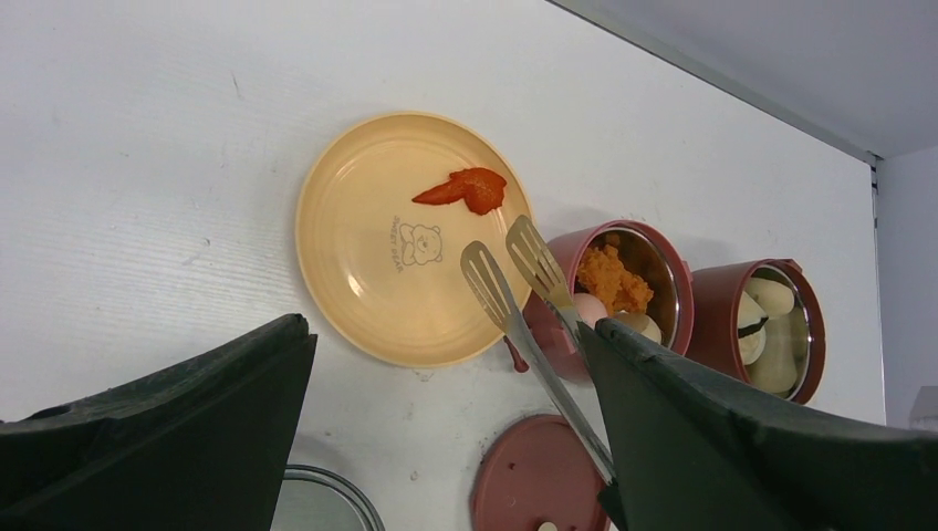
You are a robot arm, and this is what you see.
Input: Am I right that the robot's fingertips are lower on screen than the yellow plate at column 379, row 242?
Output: Yes.
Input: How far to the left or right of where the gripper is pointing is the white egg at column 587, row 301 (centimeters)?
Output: 10.8 cm right, roughly.
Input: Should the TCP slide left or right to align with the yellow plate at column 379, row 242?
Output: For the yellow plate, it's left.
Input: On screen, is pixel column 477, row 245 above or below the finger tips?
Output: Pixel column 477, row 245 appears above the finger tips in the picture.
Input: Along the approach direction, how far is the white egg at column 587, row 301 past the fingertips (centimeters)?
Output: Looks like 16.3 cm.
